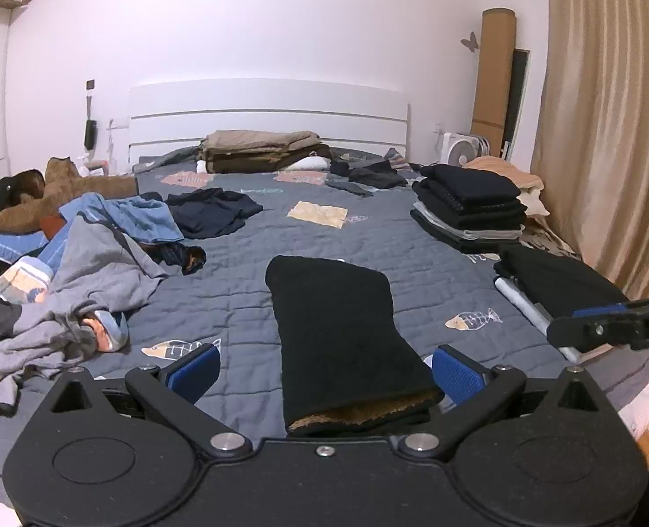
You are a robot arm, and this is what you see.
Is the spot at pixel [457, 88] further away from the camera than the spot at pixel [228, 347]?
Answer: yes
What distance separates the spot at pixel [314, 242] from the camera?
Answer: approx. 89 centimeters
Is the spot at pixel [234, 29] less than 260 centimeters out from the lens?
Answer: yes
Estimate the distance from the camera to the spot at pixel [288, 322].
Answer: approx. 47 centimeters
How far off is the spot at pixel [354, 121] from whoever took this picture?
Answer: approx. 184 centimeters
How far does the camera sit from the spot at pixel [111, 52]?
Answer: approx. 136 centimeters
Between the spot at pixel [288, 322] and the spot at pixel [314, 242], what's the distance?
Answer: approx. 44 centimeters
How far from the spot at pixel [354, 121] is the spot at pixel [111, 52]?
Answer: approx. 158 centimeters
